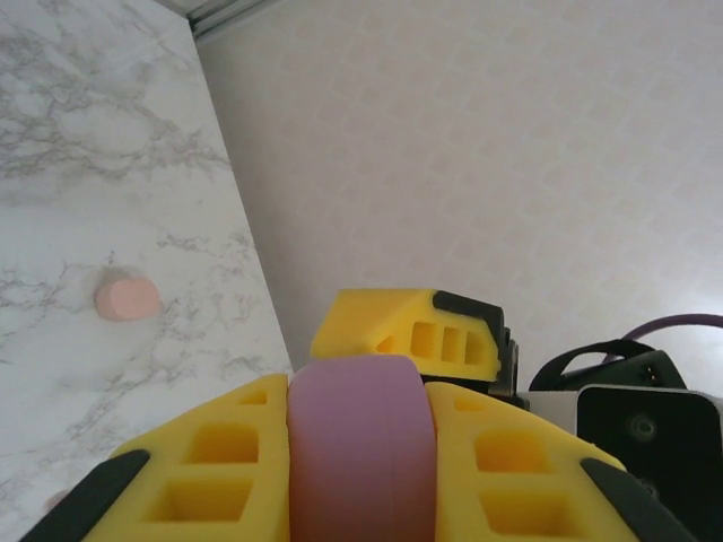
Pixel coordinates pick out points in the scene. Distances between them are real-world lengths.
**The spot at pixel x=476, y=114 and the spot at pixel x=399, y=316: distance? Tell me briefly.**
Around 585 mm, point to point.

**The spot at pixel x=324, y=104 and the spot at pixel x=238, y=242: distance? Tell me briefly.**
Around 259 mm, point to point.

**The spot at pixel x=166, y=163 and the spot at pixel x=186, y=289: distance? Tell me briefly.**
Around 163 mm, point to point.

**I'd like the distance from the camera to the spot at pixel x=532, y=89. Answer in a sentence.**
It's roughly 606 mm from the lens.

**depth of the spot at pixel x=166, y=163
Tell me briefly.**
Estimated at 551 mm.

